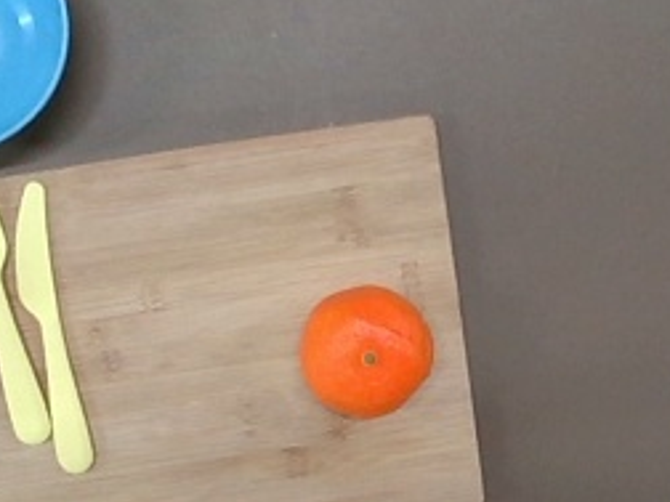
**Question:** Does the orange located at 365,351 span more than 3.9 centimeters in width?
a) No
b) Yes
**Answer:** b

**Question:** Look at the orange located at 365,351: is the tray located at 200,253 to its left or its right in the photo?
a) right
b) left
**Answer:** b

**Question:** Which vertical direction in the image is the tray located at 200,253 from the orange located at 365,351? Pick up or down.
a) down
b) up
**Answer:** b

